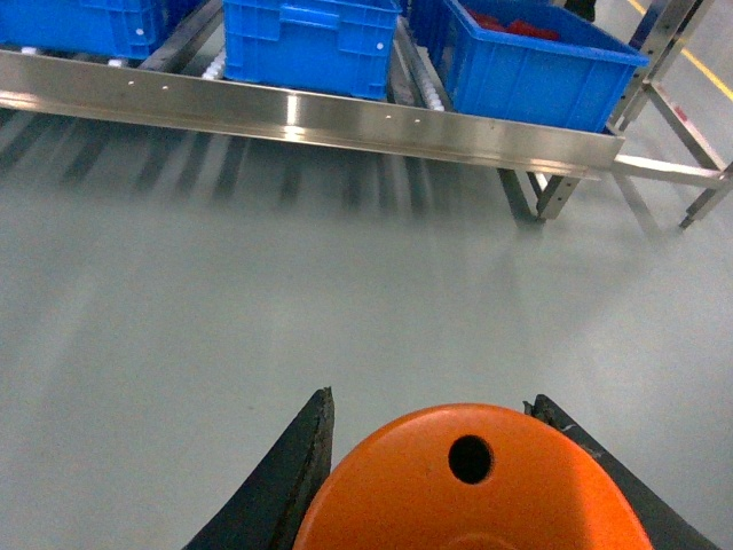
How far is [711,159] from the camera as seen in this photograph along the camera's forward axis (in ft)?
4.519

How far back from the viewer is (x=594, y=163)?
1.002m

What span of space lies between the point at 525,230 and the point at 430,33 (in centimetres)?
60.3

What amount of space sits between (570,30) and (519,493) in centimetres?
137.4

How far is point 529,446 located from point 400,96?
0.954m

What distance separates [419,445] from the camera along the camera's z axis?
0.067 metres

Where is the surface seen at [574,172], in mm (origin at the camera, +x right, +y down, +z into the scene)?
(446, -251, 1014)

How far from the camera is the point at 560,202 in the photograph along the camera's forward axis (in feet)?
4.259

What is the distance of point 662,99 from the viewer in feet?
5.321

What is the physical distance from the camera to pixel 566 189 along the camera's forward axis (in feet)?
4.126

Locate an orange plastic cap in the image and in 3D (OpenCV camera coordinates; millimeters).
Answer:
[465, 487], at (13, 28, 64)

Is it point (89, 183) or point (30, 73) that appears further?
point (89, 183)

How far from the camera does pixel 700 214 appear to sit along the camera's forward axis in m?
1.431

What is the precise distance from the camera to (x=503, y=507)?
2.45 inches

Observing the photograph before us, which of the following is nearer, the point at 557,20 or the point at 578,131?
the point at 578,131

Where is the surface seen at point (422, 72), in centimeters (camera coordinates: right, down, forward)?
(12.0, -52.8, 113.5)

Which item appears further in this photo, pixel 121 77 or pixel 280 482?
pixel 121 77

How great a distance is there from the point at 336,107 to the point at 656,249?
1.044 metres
